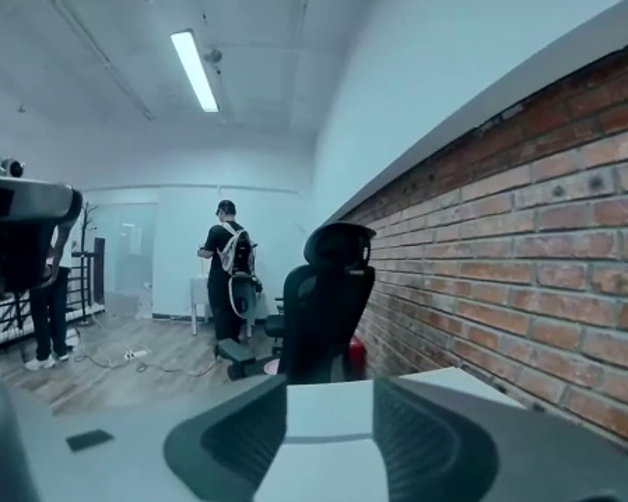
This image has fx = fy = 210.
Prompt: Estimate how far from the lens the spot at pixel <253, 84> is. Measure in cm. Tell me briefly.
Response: 248 cm.

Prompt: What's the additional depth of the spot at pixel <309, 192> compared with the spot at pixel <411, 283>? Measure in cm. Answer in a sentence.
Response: That's about 271 cm.

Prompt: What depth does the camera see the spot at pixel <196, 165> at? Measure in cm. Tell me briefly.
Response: Somewhere near 333 cm.

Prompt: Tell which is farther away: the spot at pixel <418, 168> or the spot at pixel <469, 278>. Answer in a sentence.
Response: The spot at pixel <418, 168> is the more distant one.

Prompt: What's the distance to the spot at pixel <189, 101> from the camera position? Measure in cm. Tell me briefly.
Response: About 289 cm.

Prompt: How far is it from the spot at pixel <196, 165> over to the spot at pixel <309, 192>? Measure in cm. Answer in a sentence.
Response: They're about 203 cm apart.

